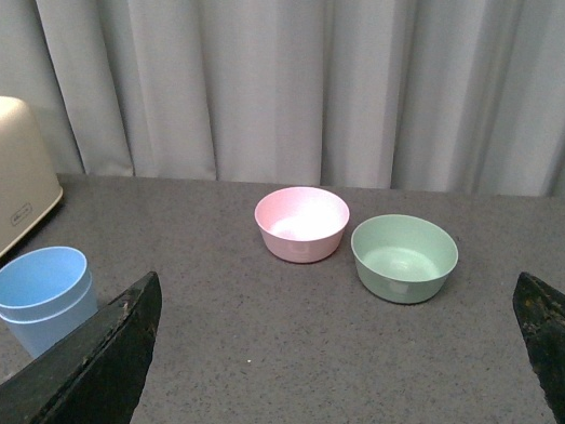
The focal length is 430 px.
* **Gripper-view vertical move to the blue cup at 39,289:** down
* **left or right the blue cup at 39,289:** left
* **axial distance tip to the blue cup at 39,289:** 8.8 in
